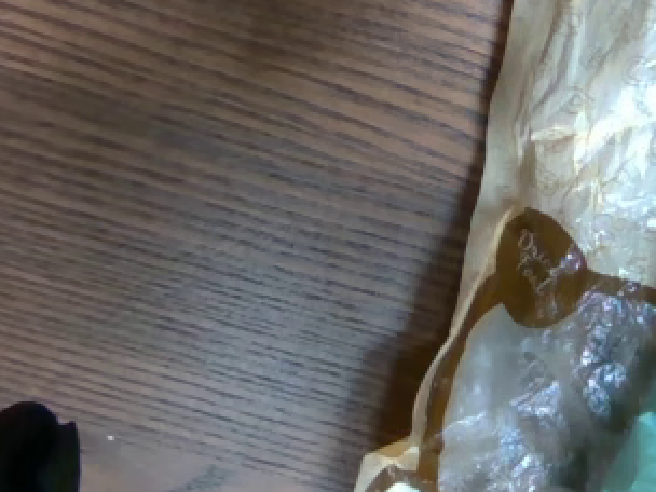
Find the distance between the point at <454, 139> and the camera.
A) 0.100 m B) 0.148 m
B
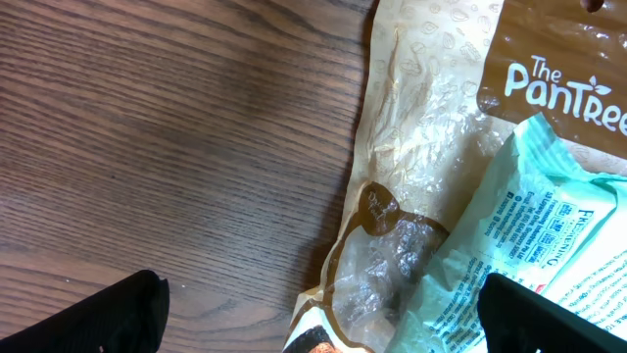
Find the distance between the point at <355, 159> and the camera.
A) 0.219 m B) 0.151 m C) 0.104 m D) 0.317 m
B
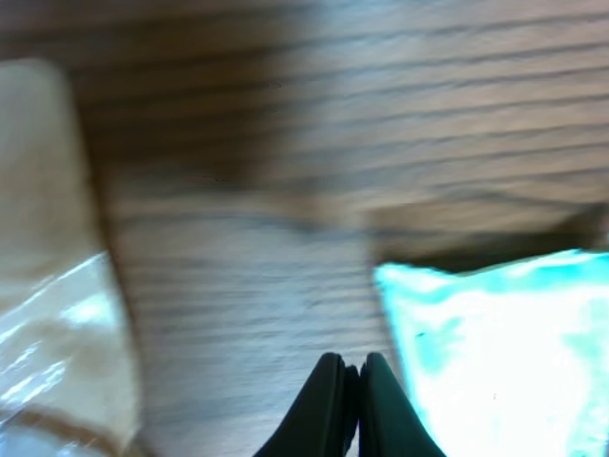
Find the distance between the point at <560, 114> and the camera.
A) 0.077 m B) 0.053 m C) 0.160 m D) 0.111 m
D
